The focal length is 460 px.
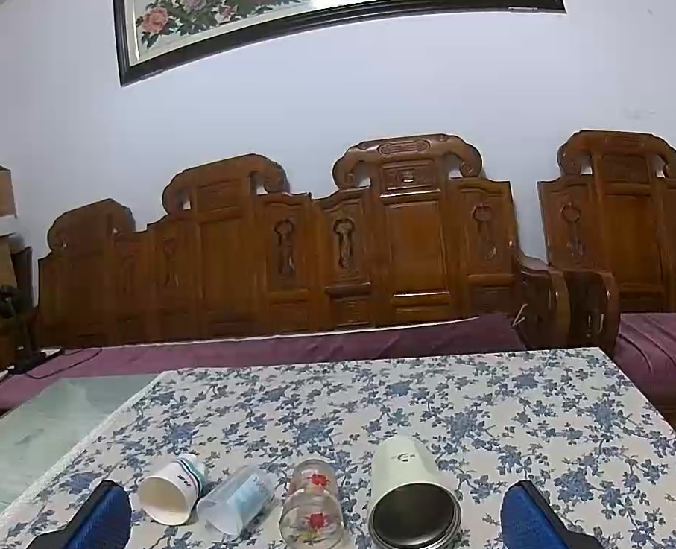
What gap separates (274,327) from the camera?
1.678m

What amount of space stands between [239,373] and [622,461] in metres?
0.770

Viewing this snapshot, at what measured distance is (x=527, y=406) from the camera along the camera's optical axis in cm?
66.8

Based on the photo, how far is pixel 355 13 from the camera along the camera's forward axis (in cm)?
156.8

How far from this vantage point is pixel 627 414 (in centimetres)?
58.6

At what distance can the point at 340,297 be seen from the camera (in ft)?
5.346

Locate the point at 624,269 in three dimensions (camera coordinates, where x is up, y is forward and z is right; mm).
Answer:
(63, 1417, 1020)

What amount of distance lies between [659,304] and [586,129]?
0.681m

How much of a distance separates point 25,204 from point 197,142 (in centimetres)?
109.4

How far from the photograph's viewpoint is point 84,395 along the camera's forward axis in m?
0.950

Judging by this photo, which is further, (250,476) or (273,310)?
(273,310)

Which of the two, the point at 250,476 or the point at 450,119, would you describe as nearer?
the point at 250,476

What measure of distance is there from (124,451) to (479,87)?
1578 mm

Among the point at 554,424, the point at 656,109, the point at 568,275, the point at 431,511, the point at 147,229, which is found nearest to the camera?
the point at 431,511

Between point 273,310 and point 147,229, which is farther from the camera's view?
point 147,229

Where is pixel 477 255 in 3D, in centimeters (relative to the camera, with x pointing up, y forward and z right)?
(7.7, 153.7, 47.8)

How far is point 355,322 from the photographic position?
5.282 feet

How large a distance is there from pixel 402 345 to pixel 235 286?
70.5cm

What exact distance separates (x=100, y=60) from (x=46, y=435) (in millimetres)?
1777

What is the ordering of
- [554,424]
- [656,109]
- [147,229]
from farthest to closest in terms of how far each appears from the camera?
[147,229] → [656,109] → [554,424]

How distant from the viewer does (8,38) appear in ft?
6.108

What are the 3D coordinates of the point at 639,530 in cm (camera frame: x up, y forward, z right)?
(-25.0, 35.1, 32.8)

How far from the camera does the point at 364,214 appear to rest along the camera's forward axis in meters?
1.634
